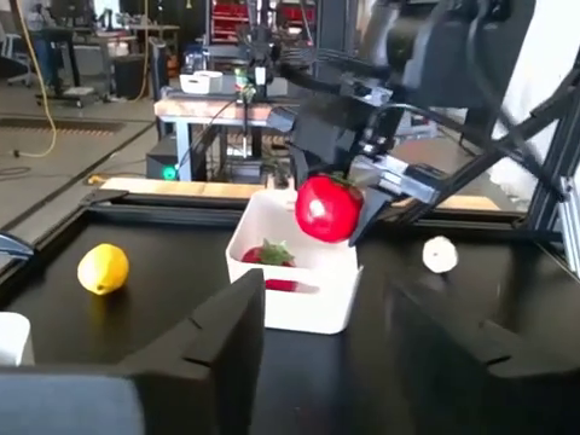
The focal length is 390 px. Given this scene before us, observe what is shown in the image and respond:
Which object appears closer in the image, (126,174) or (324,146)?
(324,146)

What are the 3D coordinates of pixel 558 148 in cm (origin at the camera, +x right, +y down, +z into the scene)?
(38.9, -10.1, 56.0)

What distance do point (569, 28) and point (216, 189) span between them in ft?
9.753

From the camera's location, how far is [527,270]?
0.535m

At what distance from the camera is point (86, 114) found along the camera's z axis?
4.802m

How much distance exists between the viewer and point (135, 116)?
4.797 m

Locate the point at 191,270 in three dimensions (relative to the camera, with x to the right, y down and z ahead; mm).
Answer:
(-126, 67, 502)

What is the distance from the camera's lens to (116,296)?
44.8 centimetres

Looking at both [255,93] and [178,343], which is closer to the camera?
[178,343]

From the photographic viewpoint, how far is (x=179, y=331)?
0.069 metres

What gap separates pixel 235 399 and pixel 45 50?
231.77 inches

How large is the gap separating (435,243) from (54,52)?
5601mm

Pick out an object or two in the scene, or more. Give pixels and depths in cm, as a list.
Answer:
- red tomato (325, 208): 34.8 cm

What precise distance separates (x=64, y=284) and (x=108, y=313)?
0.087 meters

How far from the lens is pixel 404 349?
0.089 meters

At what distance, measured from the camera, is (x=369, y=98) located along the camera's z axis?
0.997 ft

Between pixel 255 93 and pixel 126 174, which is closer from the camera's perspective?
pixel 255 93

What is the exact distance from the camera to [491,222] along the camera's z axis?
0.641 m
